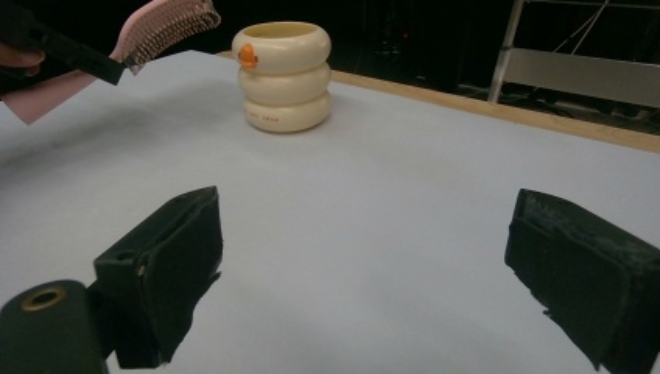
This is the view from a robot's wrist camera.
Estimate the distance from the camera to the hairbrush near <167, 25>. A rough figure will do. Spell it out.
Answer: Three hundred forty-five millimetres.
Range to the point at <156, 179>? A rough figure will do. Spell it out.
Answer: Three hundred seven millimetres.
Camera-to-point at <352, 328> range? A rough figure will do. Spell it out.
Answer: One hundred eighty-eight millimetres.
distance from camera to the point at <632, 42>? A rough figure will do. Spell it out.
Answer: One thousand four hundred thirty-eight millimetres.
distance camera the point at <464, 179>
A rough figure will do. Spell it out.
Answer: Two hundred ninety-seven millimetres.
